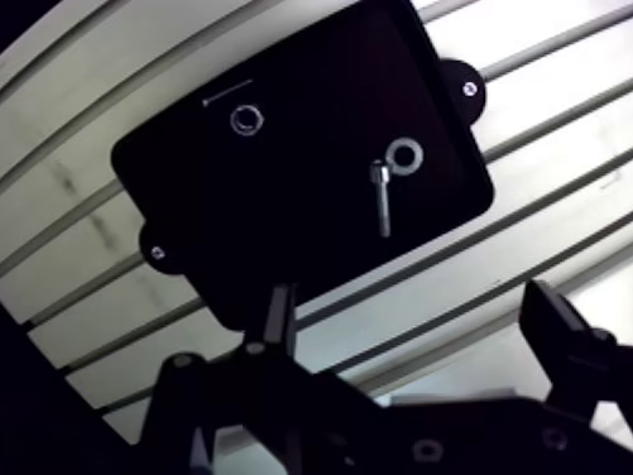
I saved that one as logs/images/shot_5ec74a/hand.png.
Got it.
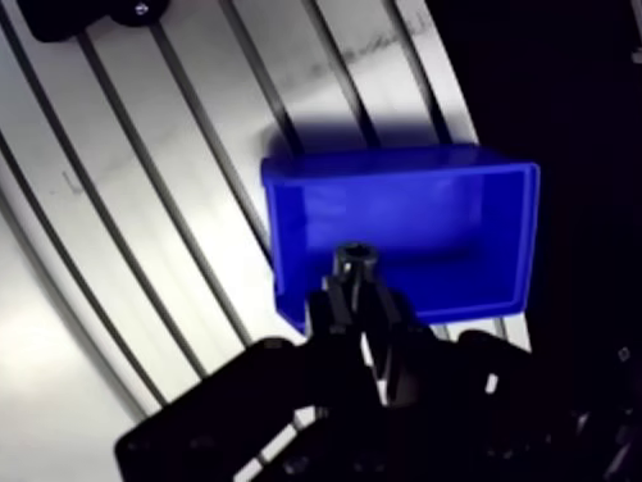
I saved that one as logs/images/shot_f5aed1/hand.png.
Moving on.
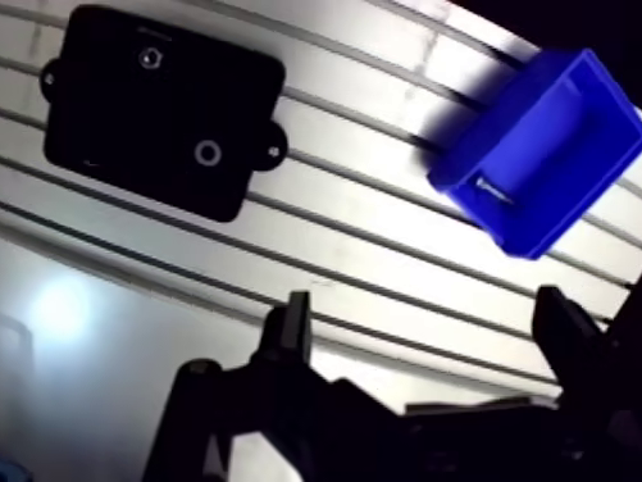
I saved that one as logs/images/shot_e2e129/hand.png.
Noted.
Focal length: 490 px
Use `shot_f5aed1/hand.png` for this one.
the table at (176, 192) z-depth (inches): 13.4
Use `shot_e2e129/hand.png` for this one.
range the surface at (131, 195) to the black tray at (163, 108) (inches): 3.8
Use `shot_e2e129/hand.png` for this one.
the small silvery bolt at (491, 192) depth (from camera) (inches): 17.0
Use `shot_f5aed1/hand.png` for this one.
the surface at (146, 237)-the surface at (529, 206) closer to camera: surface at (529, 206)
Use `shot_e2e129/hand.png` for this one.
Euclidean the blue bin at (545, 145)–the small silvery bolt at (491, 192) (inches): 2.7
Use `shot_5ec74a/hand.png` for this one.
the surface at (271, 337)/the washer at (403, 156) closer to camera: surface at (271, 337)
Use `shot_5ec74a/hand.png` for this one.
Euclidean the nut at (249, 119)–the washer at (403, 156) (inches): 3.7
